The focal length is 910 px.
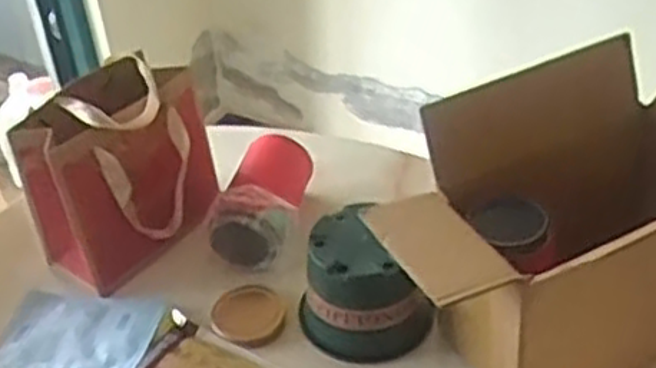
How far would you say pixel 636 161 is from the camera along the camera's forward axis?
2.913 feet

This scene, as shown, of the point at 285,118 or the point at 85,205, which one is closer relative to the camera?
the point at 85,205

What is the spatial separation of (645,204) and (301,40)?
1273 millimetres

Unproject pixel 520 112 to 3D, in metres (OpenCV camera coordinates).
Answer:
(0.189, -0.070, 0.884)

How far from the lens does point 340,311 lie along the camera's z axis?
0.882 meters

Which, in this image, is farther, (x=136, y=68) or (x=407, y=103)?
(x=407, y=103)

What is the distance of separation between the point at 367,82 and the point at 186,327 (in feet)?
4.125

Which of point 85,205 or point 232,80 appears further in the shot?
point 232,80

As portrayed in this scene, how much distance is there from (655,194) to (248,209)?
1.376 ft

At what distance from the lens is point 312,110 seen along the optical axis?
2.311 meters

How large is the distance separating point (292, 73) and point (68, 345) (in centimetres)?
134.9

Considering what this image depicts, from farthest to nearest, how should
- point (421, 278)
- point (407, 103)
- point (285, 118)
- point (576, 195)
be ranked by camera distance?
point (285, 118)
point (407, 103)
point (576, 195)
point (421, 278)

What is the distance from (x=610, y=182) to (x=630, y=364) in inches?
7.07

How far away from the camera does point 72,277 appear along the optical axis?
1012 millimetres

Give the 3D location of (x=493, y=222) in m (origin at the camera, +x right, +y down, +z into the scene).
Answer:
(0.163, 0.038, 0.887)

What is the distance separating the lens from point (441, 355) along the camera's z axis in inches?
36.20

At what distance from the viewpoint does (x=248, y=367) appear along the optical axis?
893 millimetres

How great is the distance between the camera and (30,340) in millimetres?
945

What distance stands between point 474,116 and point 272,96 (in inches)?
58.48

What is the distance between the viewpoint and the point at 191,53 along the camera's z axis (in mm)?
2254

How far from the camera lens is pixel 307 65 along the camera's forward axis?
2.153 metres

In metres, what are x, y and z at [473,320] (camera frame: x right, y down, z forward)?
(0.137, 0.128, 0.850)

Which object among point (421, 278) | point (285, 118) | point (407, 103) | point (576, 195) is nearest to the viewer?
point (421, 278)
